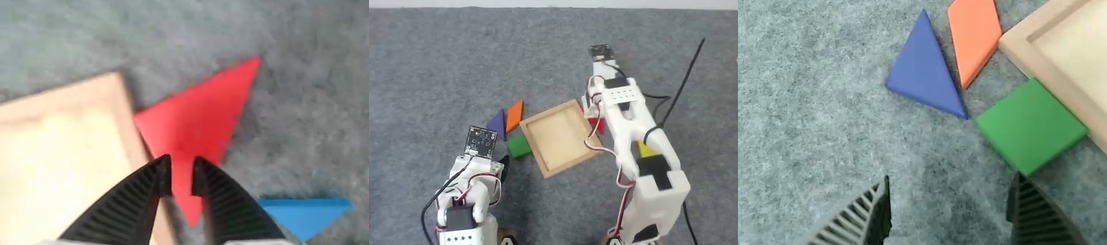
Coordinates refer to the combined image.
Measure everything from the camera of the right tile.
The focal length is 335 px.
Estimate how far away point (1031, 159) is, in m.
0.147
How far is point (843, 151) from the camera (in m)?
0.177
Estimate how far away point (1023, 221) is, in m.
0.098
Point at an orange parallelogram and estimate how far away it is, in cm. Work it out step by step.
Position in the image: (974, 26)
Edge pixels: (951, 32), (1001, 23)
Size in the image = sqrt((1001 - 951)^2 + (32 - 23)^2) = 51 px
Physical size ≈ 2.6 cm
Depth = focal length * physical size / size in the image = 335 * 2.6 / 51 = 17.1 cm
